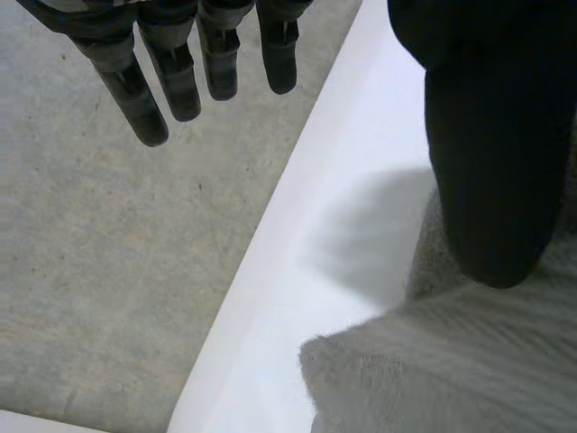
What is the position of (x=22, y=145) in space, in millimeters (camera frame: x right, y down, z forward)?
(-328, -91, 430)

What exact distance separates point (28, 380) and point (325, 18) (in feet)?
2.138

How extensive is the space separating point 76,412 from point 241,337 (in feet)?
0.898

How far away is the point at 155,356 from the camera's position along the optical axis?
50.0 centimetres

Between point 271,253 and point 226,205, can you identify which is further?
point 226,205

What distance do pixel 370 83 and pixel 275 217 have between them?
0.202 metres

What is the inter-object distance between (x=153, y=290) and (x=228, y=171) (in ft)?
0.644

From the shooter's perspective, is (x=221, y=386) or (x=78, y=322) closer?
(x=221, y=386)

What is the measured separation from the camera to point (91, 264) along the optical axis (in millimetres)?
465

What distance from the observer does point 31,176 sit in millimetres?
436

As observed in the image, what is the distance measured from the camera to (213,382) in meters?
0.416

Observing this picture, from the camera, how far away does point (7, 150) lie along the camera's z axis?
42.6cm

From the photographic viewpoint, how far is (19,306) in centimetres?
44.3

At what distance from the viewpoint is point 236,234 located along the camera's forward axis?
521 millimetres

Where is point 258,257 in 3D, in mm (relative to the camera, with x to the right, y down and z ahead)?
(-41, 50, 467)

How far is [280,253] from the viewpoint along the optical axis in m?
0.415

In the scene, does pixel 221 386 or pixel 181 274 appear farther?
pixel 181 274

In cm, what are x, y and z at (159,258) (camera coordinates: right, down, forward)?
(-18.1, 5.4, 49.1)

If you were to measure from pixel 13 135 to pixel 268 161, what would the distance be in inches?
12.65

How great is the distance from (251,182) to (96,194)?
0.684ft

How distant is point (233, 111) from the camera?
506mm
